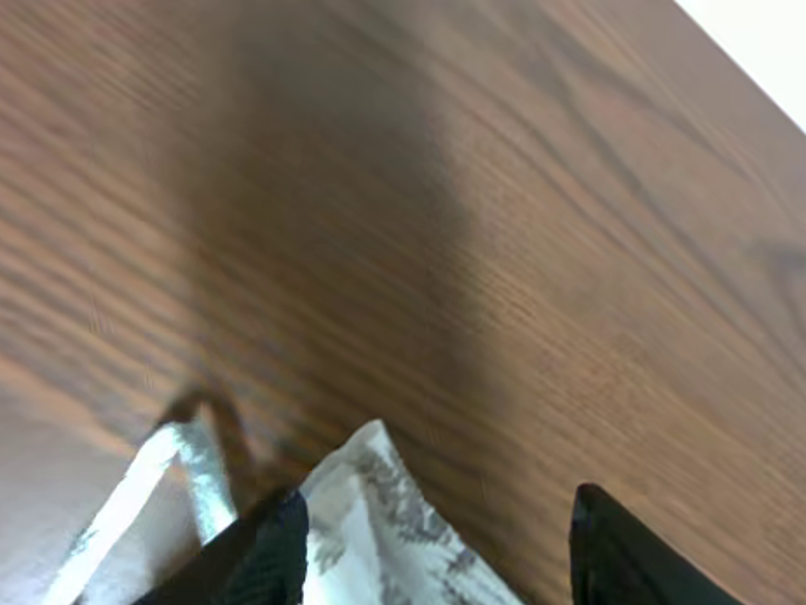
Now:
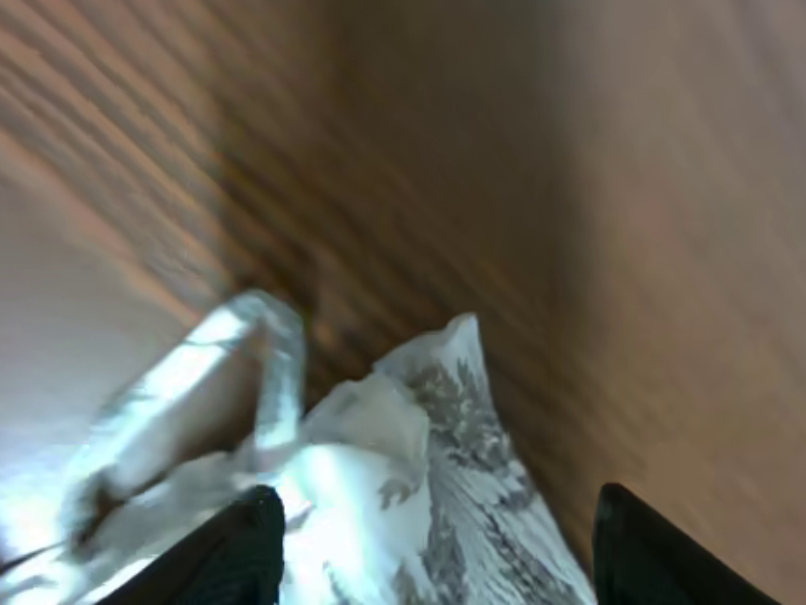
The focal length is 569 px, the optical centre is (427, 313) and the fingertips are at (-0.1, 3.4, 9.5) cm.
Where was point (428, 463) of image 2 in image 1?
[375, 542]
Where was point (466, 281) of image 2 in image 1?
[364, 403]
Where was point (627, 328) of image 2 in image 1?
[527, 395]
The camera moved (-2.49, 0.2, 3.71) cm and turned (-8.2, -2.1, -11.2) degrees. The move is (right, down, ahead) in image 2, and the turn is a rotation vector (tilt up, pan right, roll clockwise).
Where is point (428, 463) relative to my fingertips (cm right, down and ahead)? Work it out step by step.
Match in image 1: (375, 542)
Lens distortion: small
Corrected for the turn = (375, 542) rotated by (8.2, 2.1, 11.2) degrees = (364, 440)
Parallax in x = 364 − 428 = -64 px
Pixels from centre = 364 − 427 = -63 px
Depth = (focal length × move right − pixels from centre × move ahead) ÷ parallax = (569 × (-2.49) − (-63) × 3.71) ÷ (-64) = (-1416.81 − (-233.73)) ÷ (-64) = -1183.08 ÷ (-64) = 18.5 cm
Right of the camera = (x − centre x) × depth ÷ focal length = (428 − 427) × 18.5 ÷ 569 = 0.0 cm
Down from the camera = (y − centre y) × depth ÷ focal length = (463 − 313) × 18.5 ÷ 569 = 4.9 cm
From the fingertips = (right, down, depth) − fingertips = (0.0, 4.9, 18.5) − (-0.1, 3.4, 9.5) = (0.1, 1.5, 9.0) cm
Is that point where the fingertips would close? no
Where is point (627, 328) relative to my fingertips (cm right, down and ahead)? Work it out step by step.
Match in image 1: (527, 395)
Lens distortion: small
Corrected for the turn = (527, 395) rotated by (8.2, 2.1, 11.2) degrees = (537, 334)
Parallax in x = 537 − 627 = -90 px
Pixels from centre = 537 − 427 = 110 px
Depth = (focal length × move right − pixels from centre × move ahead) ÷ parallax = (569 × (-2.49) − 110 × 3.71) ÷ (-90) = (-1416.81 − 408.1) ÷ (-90) = -1824.91 ÷ (-90) = 20.3 cm
Right of the camera = (x − centre x) × depth ÷ focal length = (627 − 427) × 20.3 ÷ 569 = 7.1 cm
Down from the camera = (y − centre y) × depth ÷ focal length = (328 − 313) × 20.3 ÷ 569 = 0.5 cm
From the fingertips = (right, down, depth) − fingertips = (7.1, 0.5, 20.3) − (-0.1, 3.4, 9.5) = (7.2, -2.9, 10.8) cm
Is that point where the fingertips would close? no
